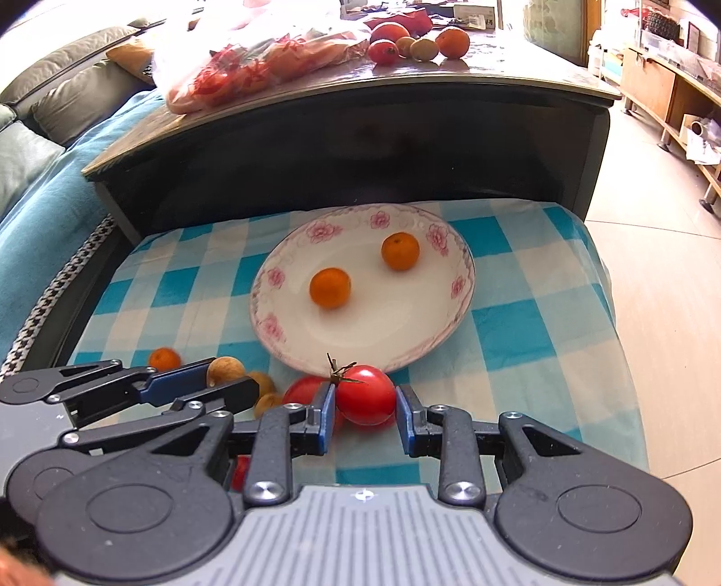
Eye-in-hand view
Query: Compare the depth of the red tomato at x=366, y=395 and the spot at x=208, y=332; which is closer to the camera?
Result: The red tomato at x=366, y=395 is closest.
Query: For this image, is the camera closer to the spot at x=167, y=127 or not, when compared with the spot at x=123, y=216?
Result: Yes
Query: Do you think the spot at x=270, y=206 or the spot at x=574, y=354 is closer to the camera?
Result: Closer: the spot at x=574, y=354
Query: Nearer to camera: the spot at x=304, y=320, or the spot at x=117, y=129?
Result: It's the spot at x=304, y=320.
